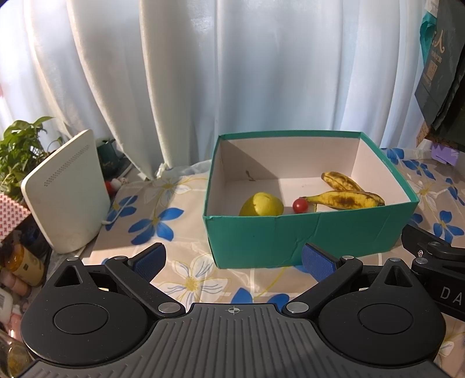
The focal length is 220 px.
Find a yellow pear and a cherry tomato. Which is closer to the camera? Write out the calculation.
Yellow pear: at (261, 204), depth ≈ 31.2 cm
Cherry tomato: at (300, 205), depth ≈ 35.5 cm
Compare the depths: 31.2 < 35.5
Closer: yellow pear
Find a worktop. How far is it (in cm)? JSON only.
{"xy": [186, 250], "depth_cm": 32.9}
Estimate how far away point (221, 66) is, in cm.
39.5
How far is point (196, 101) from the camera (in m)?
0.472
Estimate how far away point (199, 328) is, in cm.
5.2
